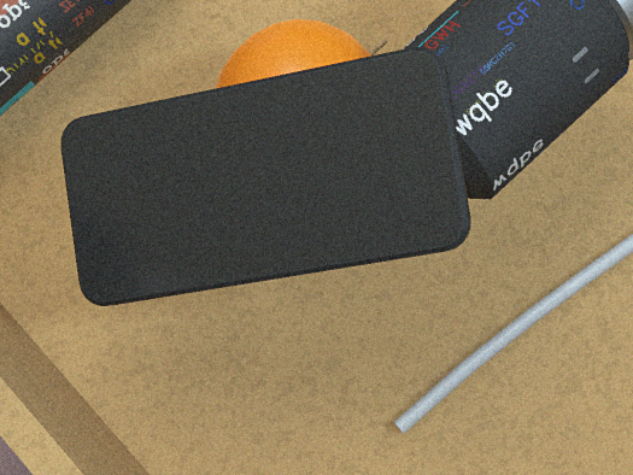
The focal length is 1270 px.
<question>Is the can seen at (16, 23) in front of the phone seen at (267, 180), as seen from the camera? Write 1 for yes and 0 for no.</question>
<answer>0</answer>
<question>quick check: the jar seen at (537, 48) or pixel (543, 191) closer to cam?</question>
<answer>the jar seen at (537, 48)</answer>
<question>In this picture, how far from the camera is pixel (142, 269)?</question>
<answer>0.473 m</answer>
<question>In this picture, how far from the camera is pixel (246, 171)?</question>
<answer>0.463 m</answer>
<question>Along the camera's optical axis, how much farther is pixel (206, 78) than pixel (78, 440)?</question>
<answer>0.110 m</answer>
